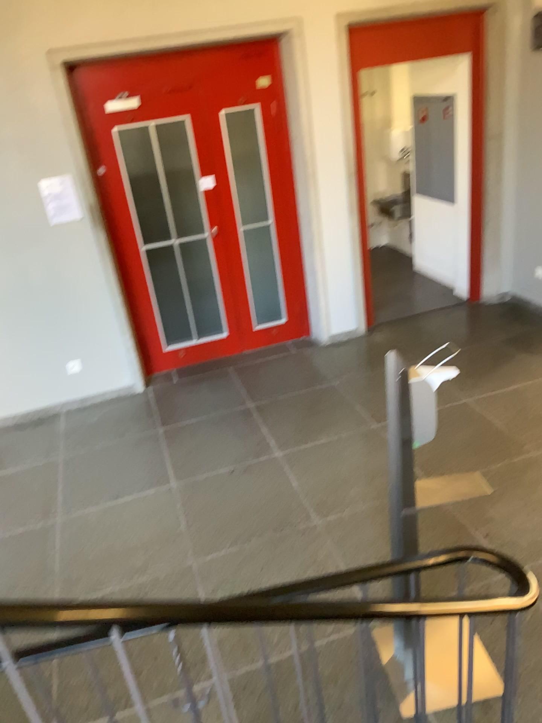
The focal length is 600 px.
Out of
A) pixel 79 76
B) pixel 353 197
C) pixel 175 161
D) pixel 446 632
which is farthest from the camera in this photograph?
pixel 353 197

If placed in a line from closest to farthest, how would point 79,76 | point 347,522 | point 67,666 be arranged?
point 67,666 → point 347,522 → point 79,76

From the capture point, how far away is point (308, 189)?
184 inches

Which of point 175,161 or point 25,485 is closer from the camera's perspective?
point 25,485

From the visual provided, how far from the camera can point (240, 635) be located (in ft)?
8.06

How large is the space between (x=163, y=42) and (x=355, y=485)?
311cm

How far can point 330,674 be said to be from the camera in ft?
7.59

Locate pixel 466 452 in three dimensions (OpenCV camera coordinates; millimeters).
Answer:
(1145, 574, 3514)

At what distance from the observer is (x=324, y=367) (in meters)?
4.81

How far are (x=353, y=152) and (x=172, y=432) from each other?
253 cm

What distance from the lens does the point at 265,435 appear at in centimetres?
400

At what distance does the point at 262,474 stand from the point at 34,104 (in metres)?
2.79

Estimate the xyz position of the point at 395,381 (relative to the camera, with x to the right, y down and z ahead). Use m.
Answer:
(0.40, 0.09, 1.91)

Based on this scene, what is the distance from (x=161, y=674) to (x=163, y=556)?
721mm

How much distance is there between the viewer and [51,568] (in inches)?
124

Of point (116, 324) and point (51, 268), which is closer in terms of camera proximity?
point (51, 268)

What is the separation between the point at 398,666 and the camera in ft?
7.52

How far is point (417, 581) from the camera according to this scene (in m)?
2.67

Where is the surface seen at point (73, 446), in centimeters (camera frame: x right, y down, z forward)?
(-137, 65, 421)

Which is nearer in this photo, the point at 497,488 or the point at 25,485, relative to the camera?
the point at 497,488

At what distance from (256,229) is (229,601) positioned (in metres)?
4.06

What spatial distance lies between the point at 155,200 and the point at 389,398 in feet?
10.5

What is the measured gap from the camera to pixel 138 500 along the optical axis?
3.54 meters
